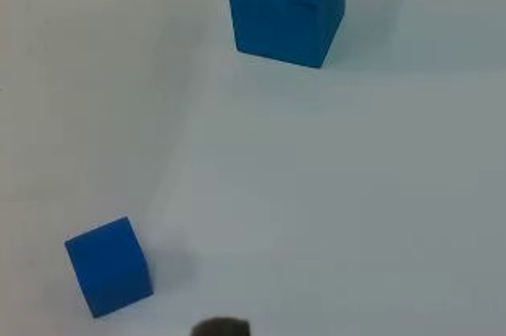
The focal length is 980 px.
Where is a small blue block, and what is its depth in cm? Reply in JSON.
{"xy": [107, 257], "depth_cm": 42.6}
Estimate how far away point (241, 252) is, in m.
0.456
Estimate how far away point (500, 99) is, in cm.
50.9
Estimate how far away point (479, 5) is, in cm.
55.6
